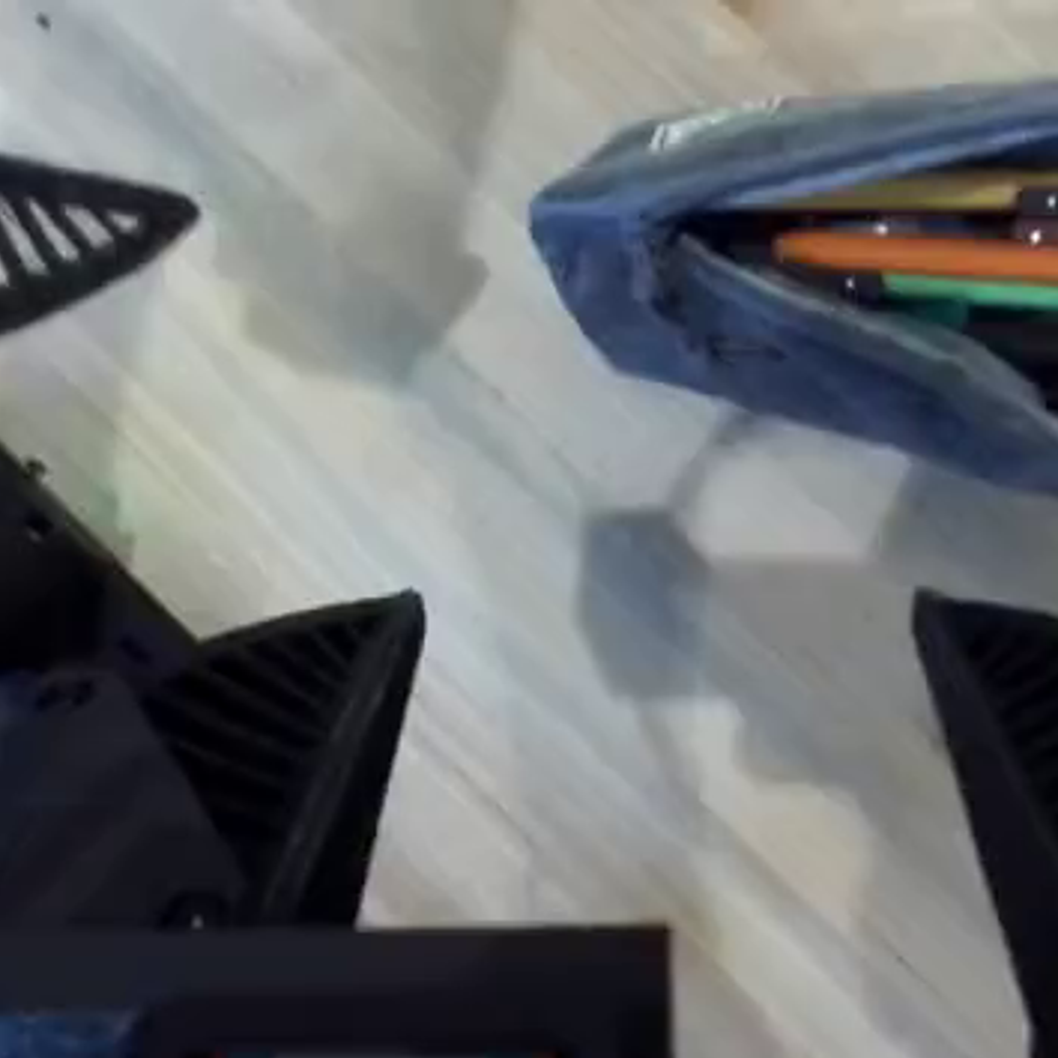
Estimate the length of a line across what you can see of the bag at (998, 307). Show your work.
Real size: about 9.1 cm
Edges: (974, 471), (1031, 84)
Size in the image = sqrt((1031 - 974)^2 + (471 - 84)^2) = 391 px
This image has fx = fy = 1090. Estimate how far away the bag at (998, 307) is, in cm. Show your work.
Depth = focal length * real size / size in the image = 1090 * 9.1 / 391 = 25.4 cm
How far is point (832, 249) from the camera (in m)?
0.287
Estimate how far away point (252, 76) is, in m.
0.368
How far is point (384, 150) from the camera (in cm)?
36.2
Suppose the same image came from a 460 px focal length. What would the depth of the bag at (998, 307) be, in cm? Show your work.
Depth = focal length * real size / size in the image = 460 * 9.1 / 391 = 10.7 cm
